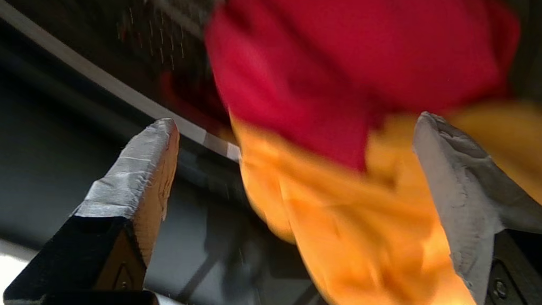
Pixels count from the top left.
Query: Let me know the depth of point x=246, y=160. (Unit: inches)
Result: roughly 7.5 in
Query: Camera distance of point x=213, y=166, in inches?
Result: roughly 7.6 in
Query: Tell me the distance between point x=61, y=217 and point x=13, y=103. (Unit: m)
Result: roughly 0.058 m
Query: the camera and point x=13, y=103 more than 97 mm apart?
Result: yes
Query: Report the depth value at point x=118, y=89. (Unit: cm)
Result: roughly 17.7 cm
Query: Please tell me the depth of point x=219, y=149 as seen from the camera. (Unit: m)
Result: roughly 0.194 m
